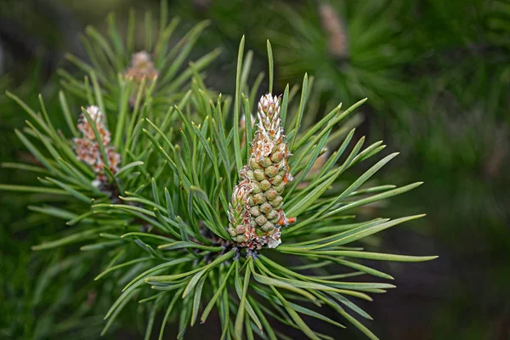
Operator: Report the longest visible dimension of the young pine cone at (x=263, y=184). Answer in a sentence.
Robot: I'd put the young pine cone at (x=263, y=184) at 4.2 cm.
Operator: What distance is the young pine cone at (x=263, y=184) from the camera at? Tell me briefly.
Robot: 19.0 cm from the camera.
